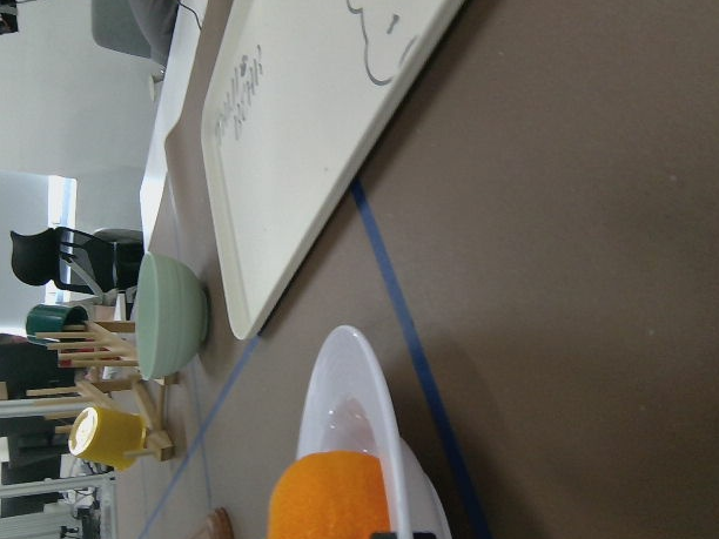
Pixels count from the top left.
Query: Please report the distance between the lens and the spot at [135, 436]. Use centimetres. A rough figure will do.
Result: 81cm
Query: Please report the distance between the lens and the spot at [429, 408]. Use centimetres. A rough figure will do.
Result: 25cm
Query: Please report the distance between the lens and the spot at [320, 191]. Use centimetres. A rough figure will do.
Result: 36cm
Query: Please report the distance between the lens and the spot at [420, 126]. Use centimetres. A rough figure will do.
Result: 26cm
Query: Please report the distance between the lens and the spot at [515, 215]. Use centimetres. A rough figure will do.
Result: 21cm
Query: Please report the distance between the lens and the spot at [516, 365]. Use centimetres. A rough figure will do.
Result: 20cm
